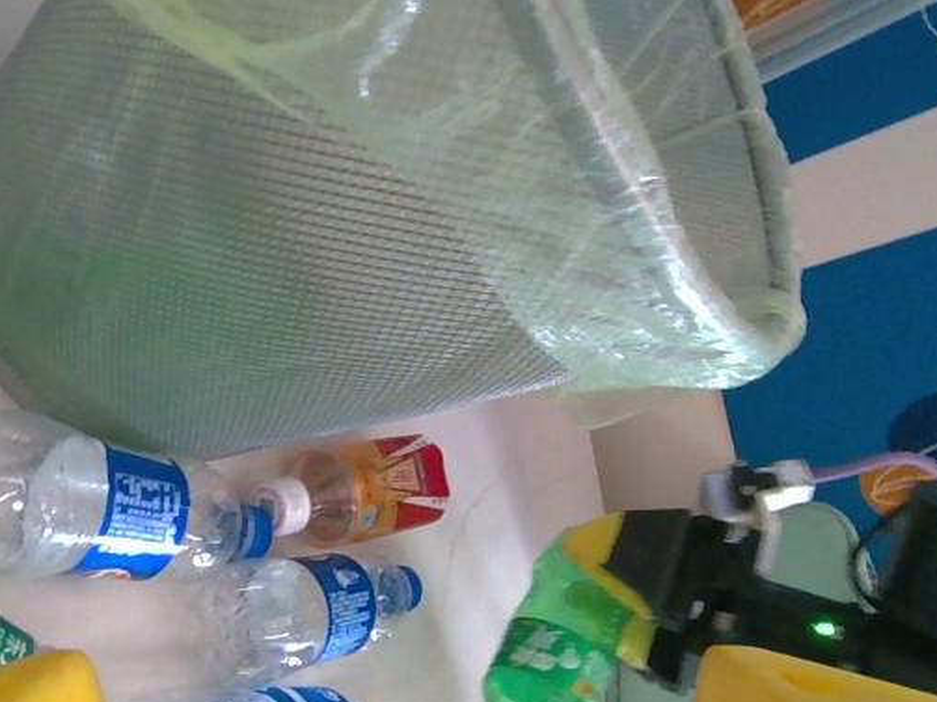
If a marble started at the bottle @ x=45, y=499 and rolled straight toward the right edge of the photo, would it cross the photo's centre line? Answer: yes
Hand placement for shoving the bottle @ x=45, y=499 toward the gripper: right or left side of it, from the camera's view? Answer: left
